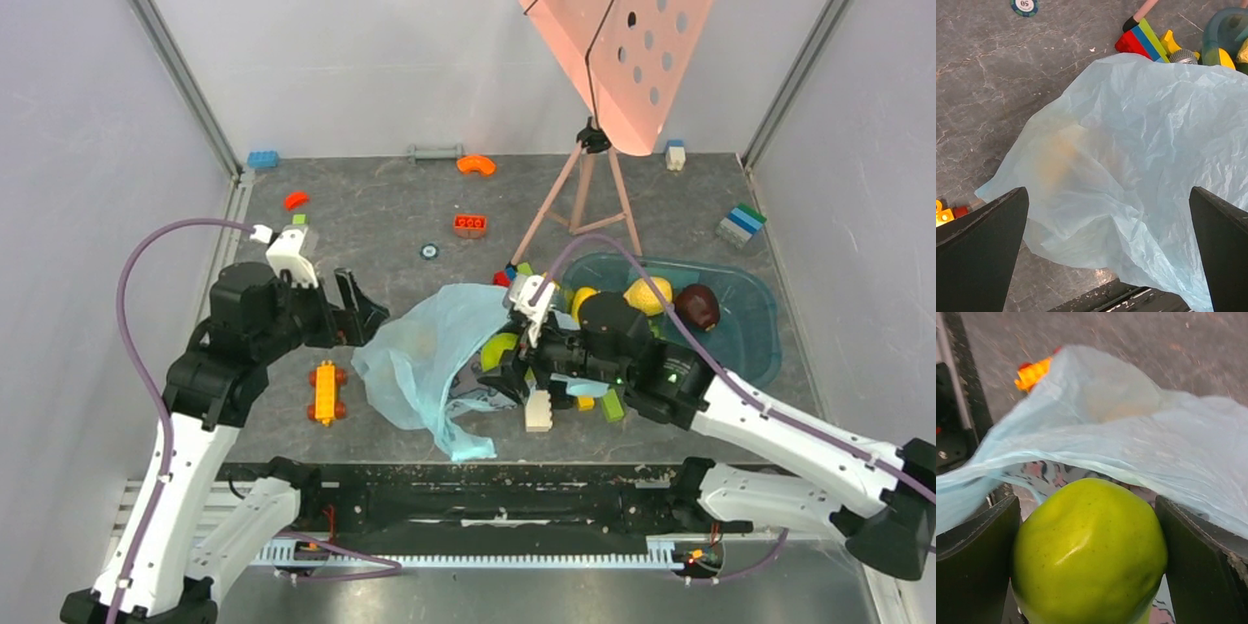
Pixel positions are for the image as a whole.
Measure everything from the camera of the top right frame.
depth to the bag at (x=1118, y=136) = 297mm
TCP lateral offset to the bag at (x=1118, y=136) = 9mm right
